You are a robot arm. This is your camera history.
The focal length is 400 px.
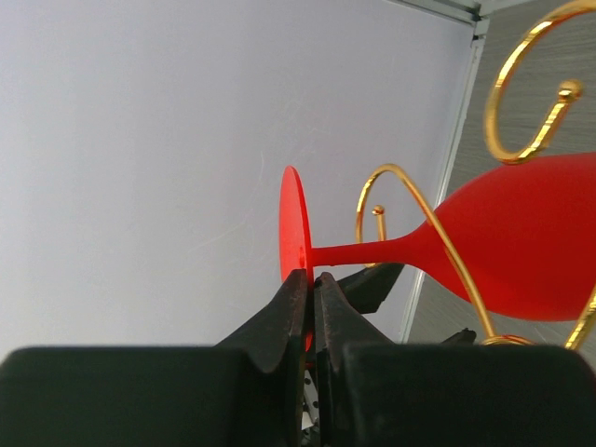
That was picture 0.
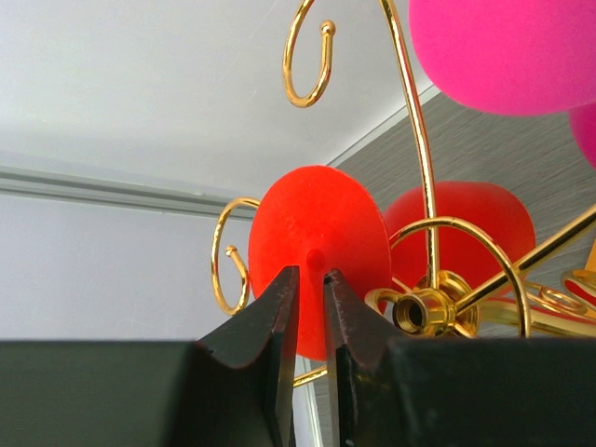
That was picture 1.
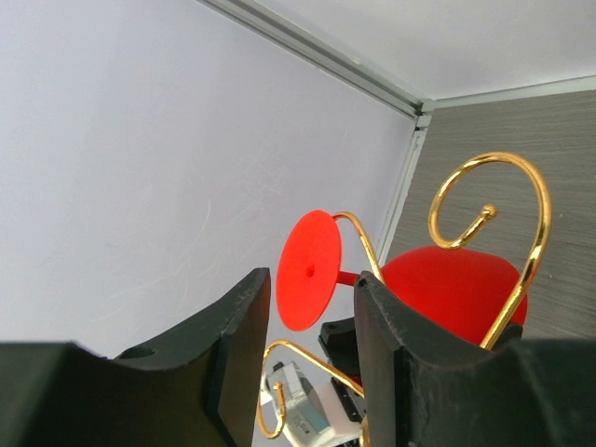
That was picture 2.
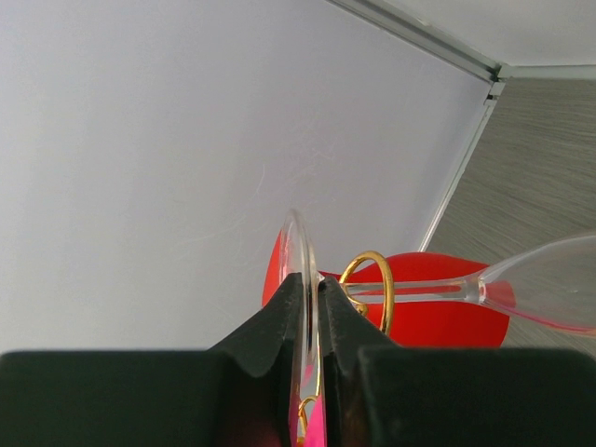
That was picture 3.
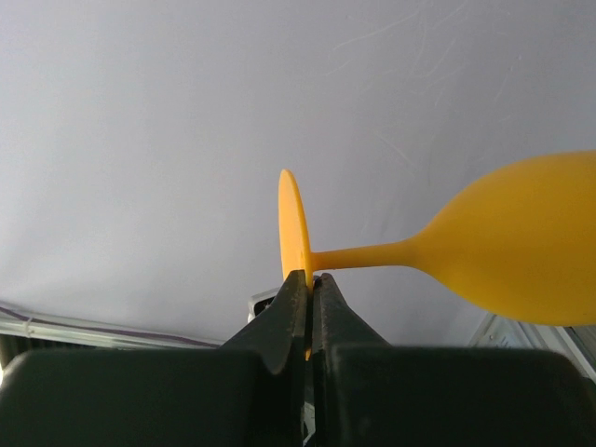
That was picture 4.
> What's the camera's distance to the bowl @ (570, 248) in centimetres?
14.4 cm
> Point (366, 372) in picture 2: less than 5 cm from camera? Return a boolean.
false
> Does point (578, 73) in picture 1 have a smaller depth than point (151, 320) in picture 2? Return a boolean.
true
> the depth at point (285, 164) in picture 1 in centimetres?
66.6 cm
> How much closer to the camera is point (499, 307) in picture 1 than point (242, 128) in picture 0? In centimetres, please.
50.4 cm
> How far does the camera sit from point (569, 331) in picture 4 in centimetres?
53.8 cm
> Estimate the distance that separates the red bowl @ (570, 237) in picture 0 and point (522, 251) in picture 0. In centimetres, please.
1.9 cm
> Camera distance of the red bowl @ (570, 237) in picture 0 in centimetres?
15.6 cm
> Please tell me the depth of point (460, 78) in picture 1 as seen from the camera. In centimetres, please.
9.1 cm
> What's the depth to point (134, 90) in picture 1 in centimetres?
46.7 cm
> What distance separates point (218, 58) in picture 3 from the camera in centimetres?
60.2 cm
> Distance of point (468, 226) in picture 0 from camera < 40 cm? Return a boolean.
true
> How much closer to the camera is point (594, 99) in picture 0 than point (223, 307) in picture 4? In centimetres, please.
29.8 cm
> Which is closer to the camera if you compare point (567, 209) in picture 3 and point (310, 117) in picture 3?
point (567, 209) in picture 3
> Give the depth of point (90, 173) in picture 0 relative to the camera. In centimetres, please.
59.3 cm
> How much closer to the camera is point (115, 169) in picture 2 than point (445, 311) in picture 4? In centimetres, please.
15.6 cm
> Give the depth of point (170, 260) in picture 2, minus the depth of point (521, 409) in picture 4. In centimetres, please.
59.9 cm
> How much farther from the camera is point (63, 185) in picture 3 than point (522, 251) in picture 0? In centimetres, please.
46.4 cm
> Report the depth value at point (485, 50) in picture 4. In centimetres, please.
48.8 cm
